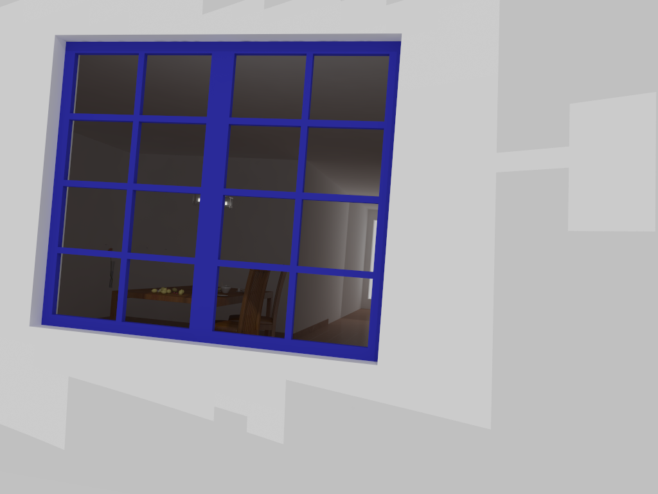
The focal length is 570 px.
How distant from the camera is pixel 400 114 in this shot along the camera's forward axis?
245 cm

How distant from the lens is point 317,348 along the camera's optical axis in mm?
2570

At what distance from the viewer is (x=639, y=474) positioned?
222cm

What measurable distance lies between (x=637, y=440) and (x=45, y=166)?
2.90 m

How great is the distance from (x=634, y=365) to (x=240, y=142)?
18.2ft

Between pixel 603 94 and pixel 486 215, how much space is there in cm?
66

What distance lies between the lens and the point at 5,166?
2.83m

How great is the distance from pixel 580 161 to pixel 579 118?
0.18m

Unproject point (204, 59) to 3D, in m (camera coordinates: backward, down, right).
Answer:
(-4.06, -1.33, -0.89)

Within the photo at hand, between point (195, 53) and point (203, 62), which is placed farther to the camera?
point (203, 62)

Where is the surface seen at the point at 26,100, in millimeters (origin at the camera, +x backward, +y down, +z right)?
(-2817, -726, -1495)

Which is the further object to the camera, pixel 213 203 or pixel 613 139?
pixel 213 203

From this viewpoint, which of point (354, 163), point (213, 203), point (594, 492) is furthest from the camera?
point (354, 163)

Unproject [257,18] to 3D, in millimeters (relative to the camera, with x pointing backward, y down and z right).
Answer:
(-2596, -1041, -324)

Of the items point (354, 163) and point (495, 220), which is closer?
point (495, 220)

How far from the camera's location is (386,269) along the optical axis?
2439mm

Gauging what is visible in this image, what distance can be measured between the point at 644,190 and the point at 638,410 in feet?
2.83

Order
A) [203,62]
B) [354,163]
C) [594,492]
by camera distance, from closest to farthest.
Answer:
[594,492] → [203,62] → [354,163]

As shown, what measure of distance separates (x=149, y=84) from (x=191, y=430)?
324cm

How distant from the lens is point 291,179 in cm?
794

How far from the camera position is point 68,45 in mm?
2880

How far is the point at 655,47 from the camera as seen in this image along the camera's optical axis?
2263 millimetres

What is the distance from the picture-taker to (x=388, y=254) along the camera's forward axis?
244cm
